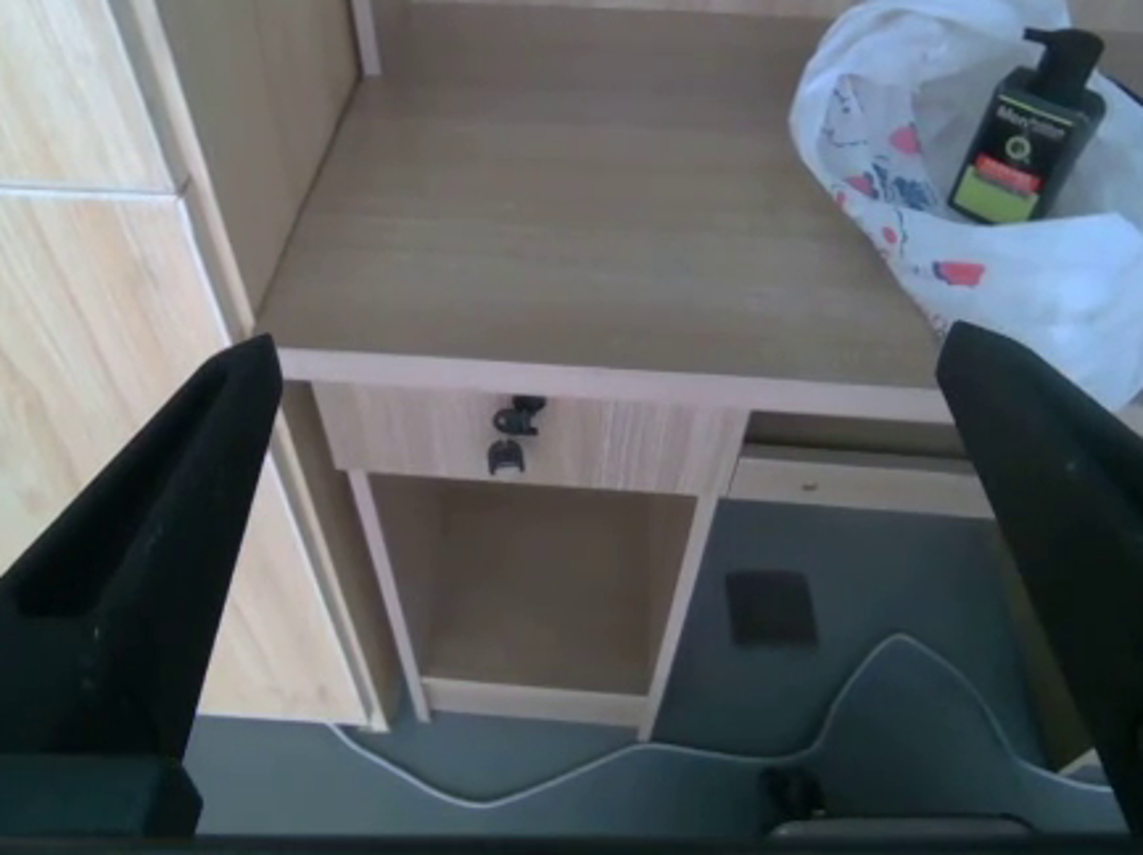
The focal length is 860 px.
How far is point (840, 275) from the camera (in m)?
0.576
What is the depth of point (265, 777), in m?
0.989
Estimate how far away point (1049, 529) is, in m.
0.102
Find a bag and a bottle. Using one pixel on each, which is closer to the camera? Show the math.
Bag: pixel (1057, 278), depth ≈ 43.9 cm
Bottle: pixel (1044, 114), depth ≈ 54.6 cm
Compare the depths: 43.9 < 54.6
Answer: bag
